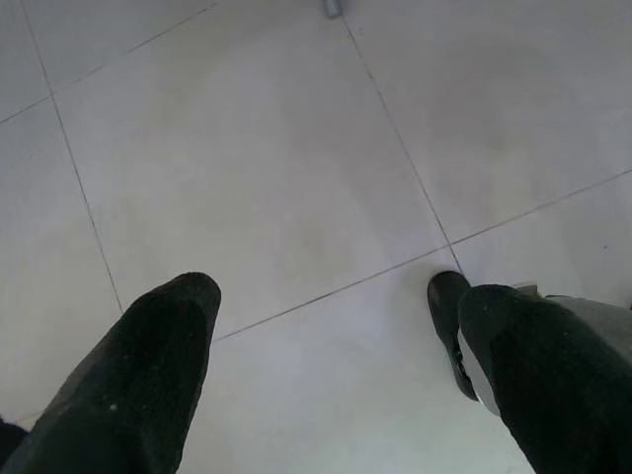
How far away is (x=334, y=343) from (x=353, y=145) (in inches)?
12.61

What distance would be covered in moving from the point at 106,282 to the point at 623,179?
86.2 cm

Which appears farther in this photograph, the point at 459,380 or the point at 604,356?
the point at 459,380

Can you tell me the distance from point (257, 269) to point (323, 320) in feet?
0.452

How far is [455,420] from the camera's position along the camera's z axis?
0.592 meters

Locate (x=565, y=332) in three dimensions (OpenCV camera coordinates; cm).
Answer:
(4.3, 1.6, 6.8)

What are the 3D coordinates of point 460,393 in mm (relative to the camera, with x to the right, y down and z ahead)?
(215, 237, 596)

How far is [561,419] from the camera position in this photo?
65 mm

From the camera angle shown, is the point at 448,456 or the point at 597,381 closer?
the point at 597,381

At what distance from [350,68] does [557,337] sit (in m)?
0.660

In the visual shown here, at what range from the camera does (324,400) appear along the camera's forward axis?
625 millimetres

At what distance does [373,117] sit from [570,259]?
37.3 cm

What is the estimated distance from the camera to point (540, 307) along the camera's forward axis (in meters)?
0.076

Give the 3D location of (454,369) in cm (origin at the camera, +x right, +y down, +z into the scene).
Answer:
(19.9, 19.4, 57.7)

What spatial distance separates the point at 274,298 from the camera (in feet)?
2.130

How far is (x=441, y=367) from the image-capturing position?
1.977ft

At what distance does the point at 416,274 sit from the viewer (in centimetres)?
61.8

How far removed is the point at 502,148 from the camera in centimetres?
61.3

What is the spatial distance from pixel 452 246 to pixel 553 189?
0.571 feet

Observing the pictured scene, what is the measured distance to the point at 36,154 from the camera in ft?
2.603

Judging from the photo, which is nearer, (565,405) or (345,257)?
(565,405)
